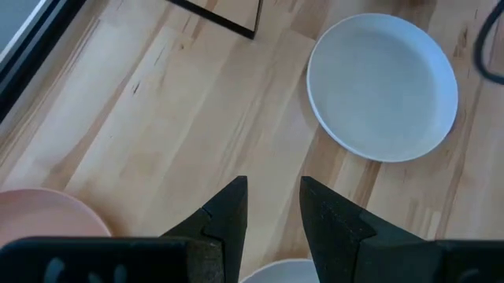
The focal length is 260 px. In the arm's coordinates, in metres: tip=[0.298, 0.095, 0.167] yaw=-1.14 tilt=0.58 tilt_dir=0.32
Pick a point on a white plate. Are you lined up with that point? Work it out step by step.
White plate: pixel (382, 82)
Where the gripper would land: (252, 196)
Offset right in the image ~ 0.167 m
Offset up in the image ~ 0.142 m
Image right, in the arm's axes = (cos(yaw), sin(yaw)) = (cos(-1.14), sin(-1.14)) = (0.418, -0.909)
Image up, in the arm's axes = (-sin(yaw), cos(yaw)) = (0.909, 0.418)
Move = offset right * image right + offset up * image up = 0.167 * (0.418, -0.909) + 0.142 * (0.909, 0.418) = (0.199, -0.092) m
New position = tip + move = (0.298, 0.095) + (0.199, -0.092) = (0.497, 0.003) m
Length of the move = sqrt(0.199**2 + (-0.092)**2) = 0.219 m
Lined up (within 0.02 m)? 0.219 >= 0.02, so no
